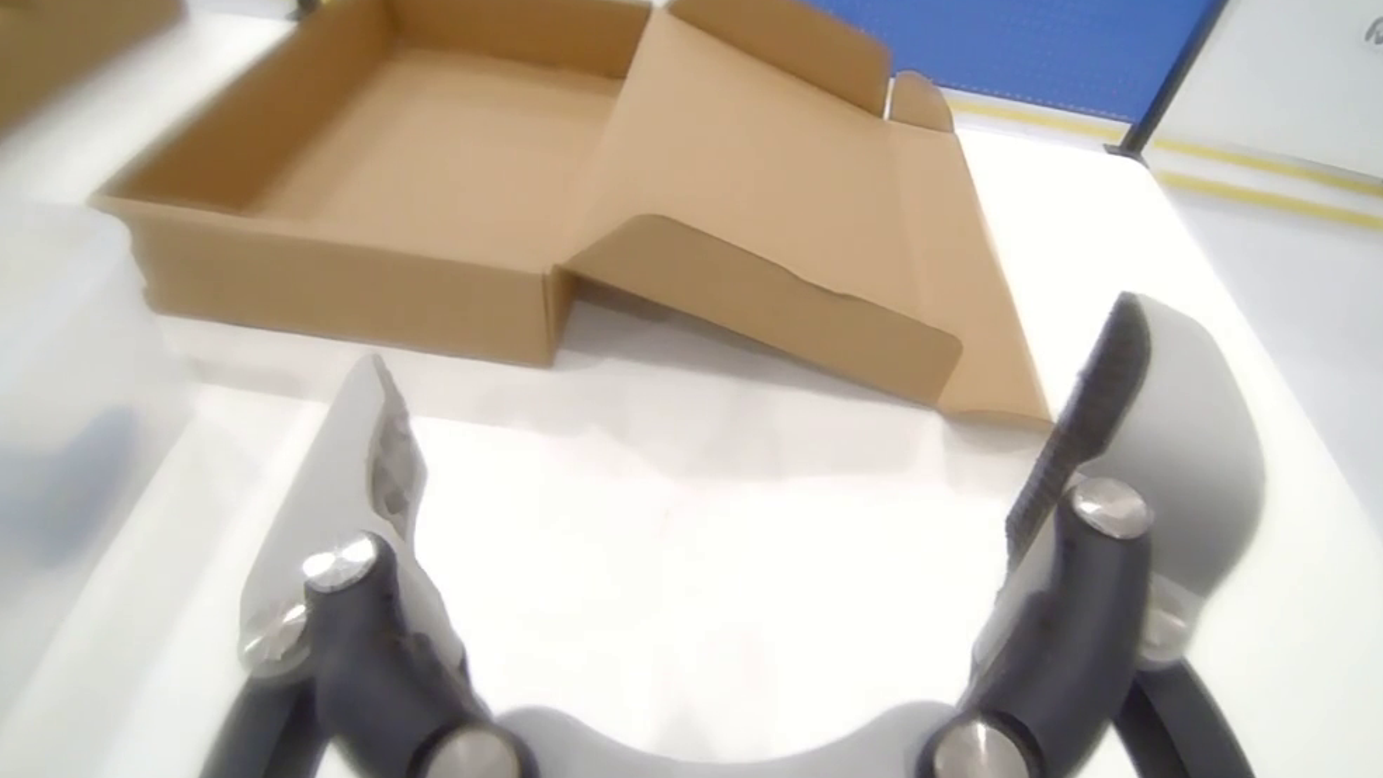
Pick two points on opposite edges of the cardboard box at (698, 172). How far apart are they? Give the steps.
Real size ~ 49.0 cm
Endpoints: (202, 113), (976, 205)
Apparent size = sqrt((976 - 202)**2 + (205 - 113)**2) = 779 px
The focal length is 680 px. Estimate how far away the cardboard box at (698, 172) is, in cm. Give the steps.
Depth = focal length * real size / apparent size = 680 * 49.0 / 779 = 42.8 cm
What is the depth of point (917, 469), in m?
0.33
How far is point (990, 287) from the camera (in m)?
0.43
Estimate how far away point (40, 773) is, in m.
0.20
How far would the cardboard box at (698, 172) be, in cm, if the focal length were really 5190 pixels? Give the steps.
Depth = focal length * real size / apparent size = 5190 * 49.0 / 779 = 326.5 cm
